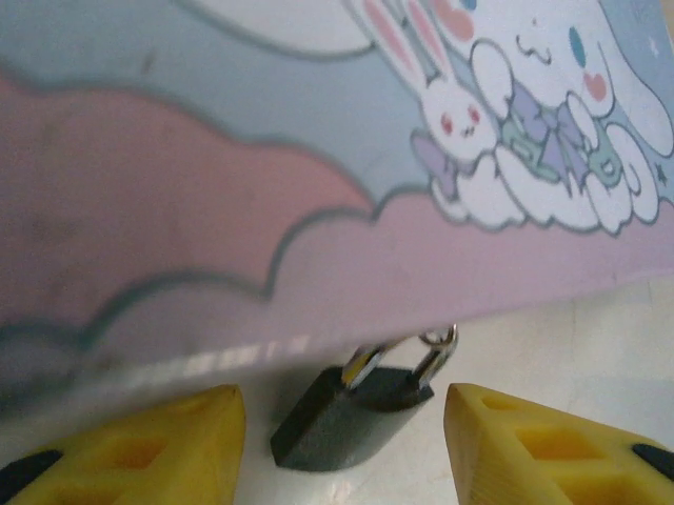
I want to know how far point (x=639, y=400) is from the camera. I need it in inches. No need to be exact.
Close to 9 in.
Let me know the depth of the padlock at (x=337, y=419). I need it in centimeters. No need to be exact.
The camera is 9 cm from the padlock at (x=337, y=419).
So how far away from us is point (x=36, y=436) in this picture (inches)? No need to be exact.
Point (x=36, y=436) sits about 3 in away.
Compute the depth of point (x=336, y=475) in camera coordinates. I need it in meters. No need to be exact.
0.12 m from the camera.
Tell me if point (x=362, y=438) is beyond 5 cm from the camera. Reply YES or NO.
YES
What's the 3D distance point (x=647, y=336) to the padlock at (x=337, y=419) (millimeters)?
251 mm
